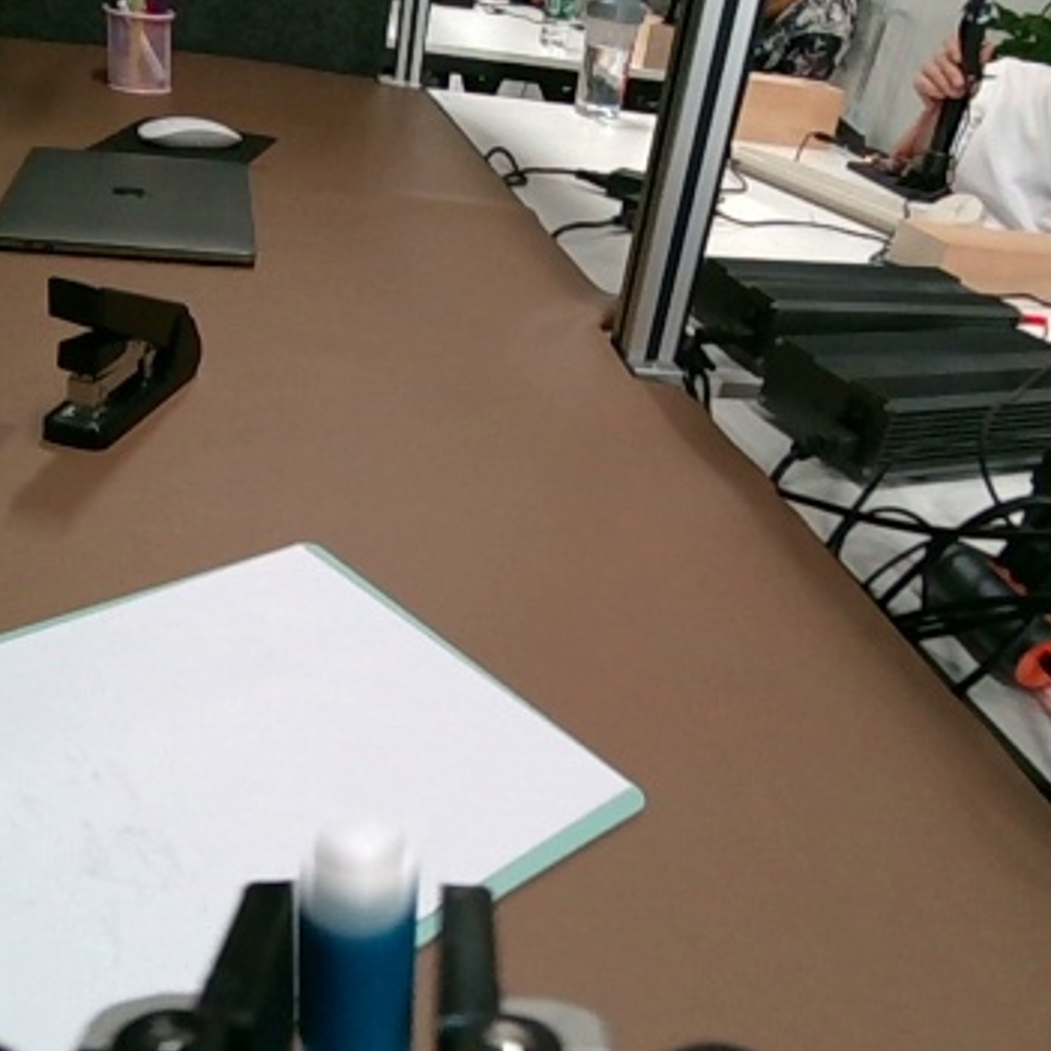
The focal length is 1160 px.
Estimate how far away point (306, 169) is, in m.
1.266
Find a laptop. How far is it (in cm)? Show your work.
Position in the image: (121, 208)
Endpoints: (4, 196), (252, 213)
Span in pixels = sqrt((252 - 4)^2 + (213 - 196)^2) = 249 px
Physical span ≈ 21.1 cm
Distance from the camera = focal length * physical span / span in pixels = 1160 * 21.1 / 249 = 98.3 cm
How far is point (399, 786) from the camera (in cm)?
43.0
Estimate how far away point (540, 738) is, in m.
0.464
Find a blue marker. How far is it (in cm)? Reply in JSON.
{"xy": [357, 1010], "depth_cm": 15.3}
